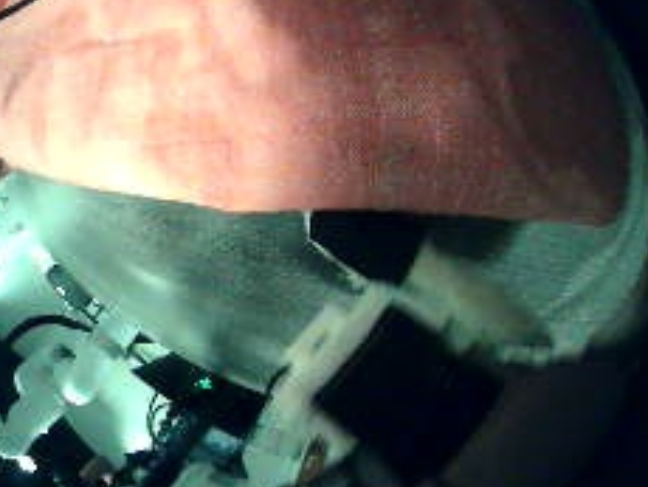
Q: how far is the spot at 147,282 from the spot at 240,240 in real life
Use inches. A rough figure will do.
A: 5
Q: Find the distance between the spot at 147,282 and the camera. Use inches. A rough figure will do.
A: 5
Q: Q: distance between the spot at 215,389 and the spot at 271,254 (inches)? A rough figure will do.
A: 22
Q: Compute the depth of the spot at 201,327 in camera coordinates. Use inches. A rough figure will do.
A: 6
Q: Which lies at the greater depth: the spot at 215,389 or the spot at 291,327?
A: spot at 215,389
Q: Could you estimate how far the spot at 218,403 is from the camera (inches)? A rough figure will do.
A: 16
